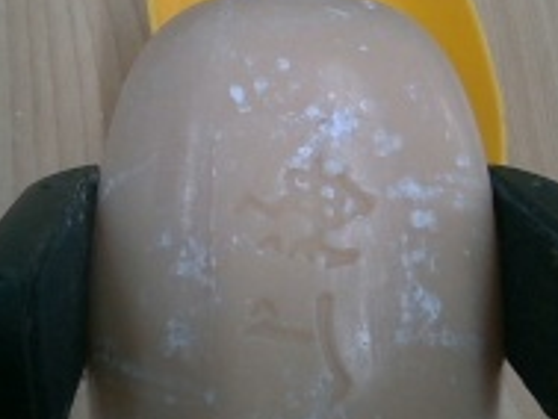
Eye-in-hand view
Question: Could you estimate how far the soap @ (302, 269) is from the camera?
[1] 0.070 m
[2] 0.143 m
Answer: [1] 0.070 m

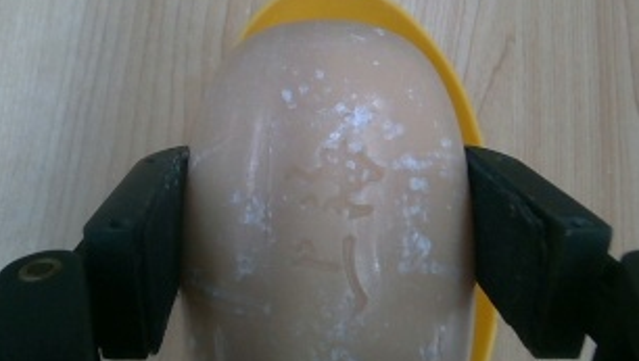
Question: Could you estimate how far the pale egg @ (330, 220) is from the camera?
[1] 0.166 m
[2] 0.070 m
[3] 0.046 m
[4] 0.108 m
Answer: [2] 0.070 m

